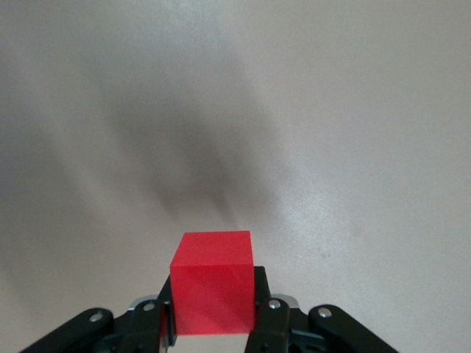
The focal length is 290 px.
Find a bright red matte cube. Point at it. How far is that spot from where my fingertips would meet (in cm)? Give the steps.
Where the fingertips would meet: pixel (218, 281), depth ≈ 16.4 cm
Bright red matte cube: pixel (211, 268), depth ≈ 11.8 cm
Forward = object depth − fingertip depth = 11.8 − 16.4 = -4.6 cm
Right of the fingertips ≈ 0.0 cm
Down from the fingertips ≈ -2.2 cm
Total distance = √(forward² + right² + down²) = √((-4.6)² + 0.0² + (-2.2)²) = 5.1 cm
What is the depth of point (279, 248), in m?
0.235
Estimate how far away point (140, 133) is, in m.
0.234
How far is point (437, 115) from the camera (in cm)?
22.2
